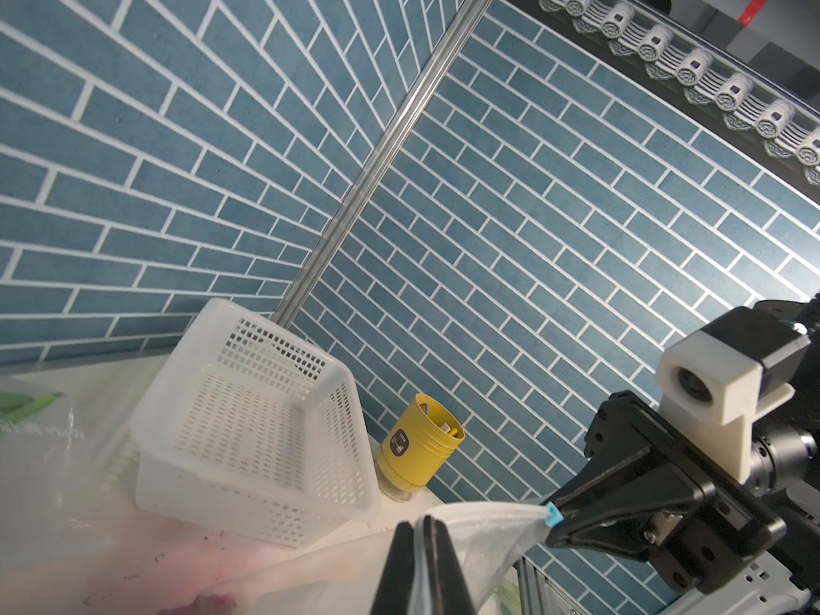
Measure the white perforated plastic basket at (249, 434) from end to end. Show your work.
Physical size ≈ 26.0 cm
Edges: (144, 395), (370, 451)
Size in the image = √((370 − 144)² + (451 − 395)²) = 233 px
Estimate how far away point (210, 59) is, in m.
0.370
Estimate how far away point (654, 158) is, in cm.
63.2
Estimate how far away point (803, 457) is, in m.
0.231
